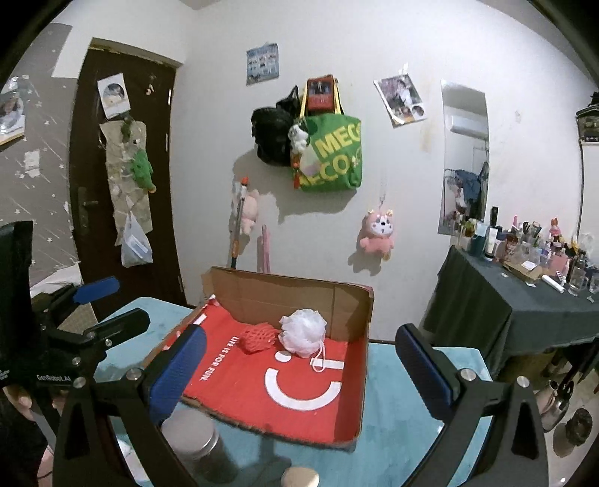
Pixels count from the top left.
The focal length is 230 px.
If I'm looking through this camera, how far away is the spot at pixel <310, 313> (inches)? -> Approximately 17.4 inches.
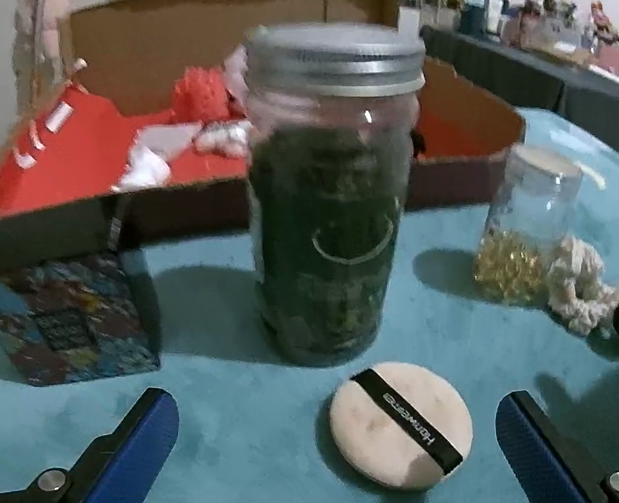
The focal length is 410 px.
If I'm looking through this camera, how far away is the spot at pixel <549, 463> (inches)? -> Approximately 2.7 inches.
